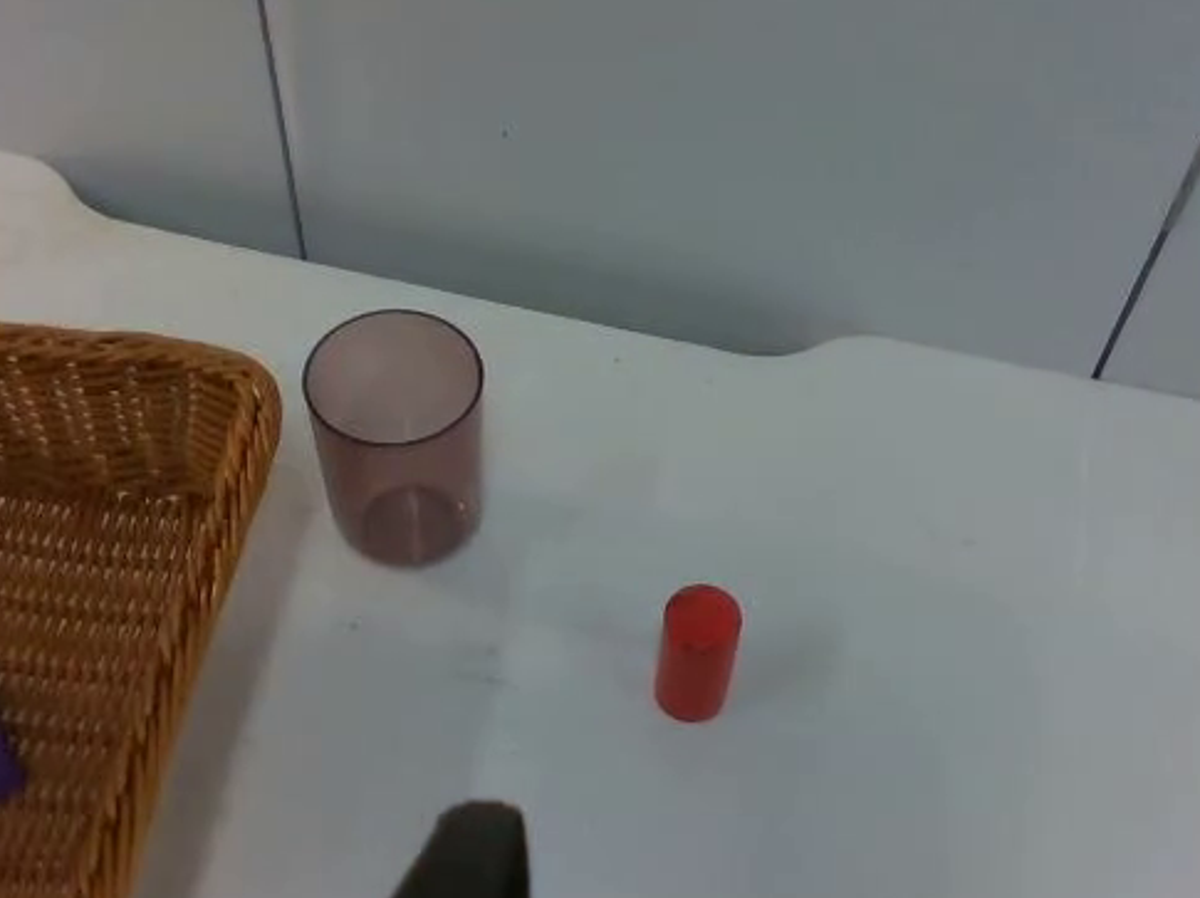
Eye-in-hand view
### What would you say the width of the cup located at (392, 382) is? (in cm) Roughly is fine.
~6cm

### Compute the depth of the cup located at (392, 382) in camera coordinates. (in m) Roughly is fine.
~0.62m

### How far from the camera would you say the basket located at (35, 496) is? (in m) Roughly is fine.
~0.65m

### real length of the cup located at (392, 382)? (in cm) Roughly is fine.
~11cm

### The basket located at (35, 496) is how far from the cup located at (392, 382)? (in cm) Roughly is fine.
~16cm

